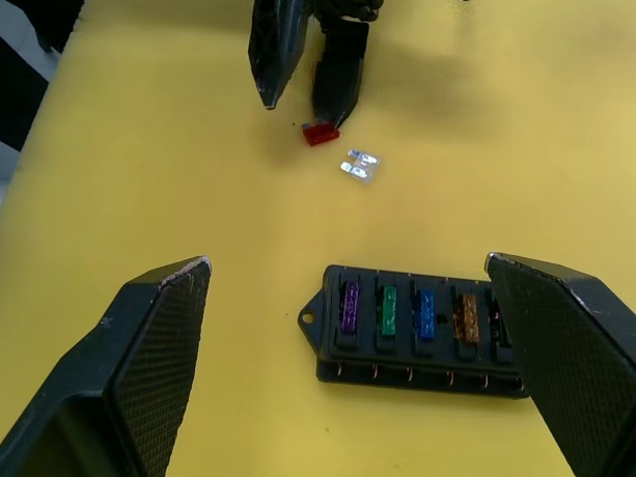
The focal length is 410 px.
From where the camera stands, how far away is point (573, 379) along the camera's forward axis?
0.071 m

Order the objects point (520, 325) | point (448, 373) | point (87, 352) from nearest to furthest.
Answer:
1. point (87, 352)
2. point (520, 325)
3. point (448, 373)

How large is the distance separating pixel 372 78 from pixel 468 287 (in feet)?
0.486

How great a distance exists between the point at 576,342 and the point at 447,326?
103mm

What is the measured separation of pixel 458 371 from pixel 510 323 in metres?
0.084

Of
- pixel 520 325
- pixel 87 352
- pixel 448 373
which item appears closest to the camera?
pixel 87 352

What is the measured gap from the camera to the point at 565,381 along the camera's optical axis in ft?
0.241

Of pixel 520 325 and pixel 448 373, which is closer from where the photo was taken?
pixel 520 325

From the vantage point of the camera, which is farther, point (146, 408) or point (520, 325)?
point (520, 325)

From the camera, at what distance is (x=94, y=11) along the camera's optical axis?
258 mm

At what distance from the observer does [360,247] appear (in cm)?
21.1

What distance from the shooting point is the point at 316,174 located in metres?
0.223

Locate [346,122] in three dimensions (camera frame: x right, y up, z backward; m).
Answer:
(0.016, 0.068, -0.239)

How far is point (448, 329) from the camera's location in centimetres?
17.0

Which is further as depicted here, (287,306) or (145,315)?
(287,306)

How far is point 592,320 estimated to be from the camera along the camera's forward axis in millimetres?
67

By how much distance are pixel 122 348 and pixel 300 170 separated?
0.171 metres

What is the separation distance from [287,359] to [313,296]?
32mm

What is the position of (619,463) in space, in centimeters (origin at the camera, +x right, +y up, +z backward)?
(4.6, -3.4, -6.3)

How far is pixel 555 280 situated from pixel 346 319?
0.101 metres

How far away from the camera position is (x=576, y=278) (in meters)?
0.076

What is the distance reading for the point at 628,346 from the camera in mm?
62

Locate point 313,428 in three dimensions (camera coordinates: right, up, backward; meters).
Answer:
(-0.002, -0.081, -0.174)
